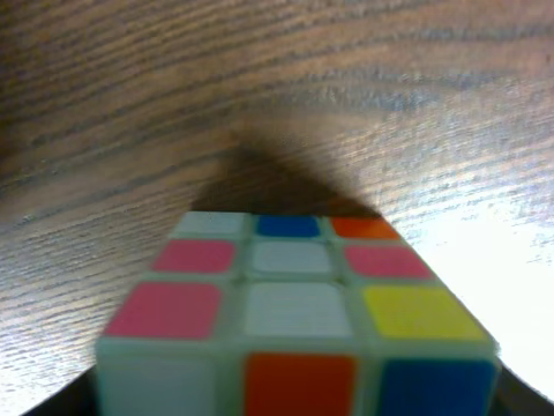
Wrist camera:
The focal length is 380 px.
How far into the scene is the surface at (357, 131), counting from the camera (inches)? A rough figure will do. Answer: ~4 in
What's the z-distance of the multicoloured puzzle cube at pixel (296, 317) from the camera (inches)? A rough figure will do. Answer: ~2 in
What's the distance between the surface at (142, 120) and the multicoloured puzzle cube at pixel (296, 317) (inches)? A rough figure will do. Answer: ~3 in
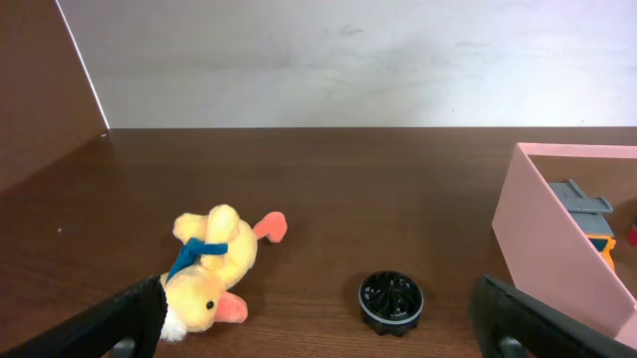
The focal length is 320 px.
How far into the scene is the plush duck at pixel (214, 268), counting from the camera (inches)? A rough figure will do. Answer: ~11 in
What's the z-distance of the surface at (539, 102) from the camera (inches)? A rough figure will do. Answer: ~22 in
What's the distance between the surface at (480, 45) and the surface at (539, 102) (inches)? A rough figure will do. Answer: ~6 in
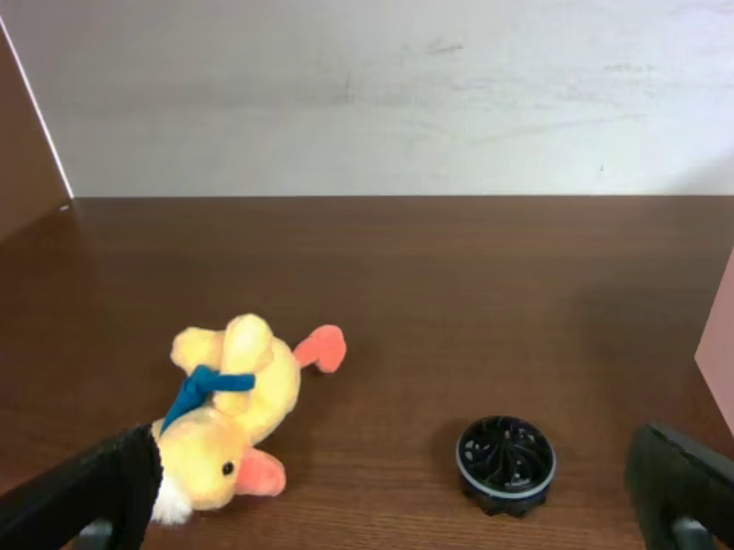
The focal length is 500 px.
How far into the scene is the black round disc at pixel (506, 457), counting from the camera (inches)? A rough figure will do. Answer: ~10 in
What's the z-distance of the yellow plush duck at pixel (231, 411) from the camera (inches)? A rough figure will do. Answer: ~11 in
What's the distance between the yellow plush duck at pixel (231, 411) and the black round disc at pixel (506, 457) (inches)? A rough figure will do. Answer: ~6 in
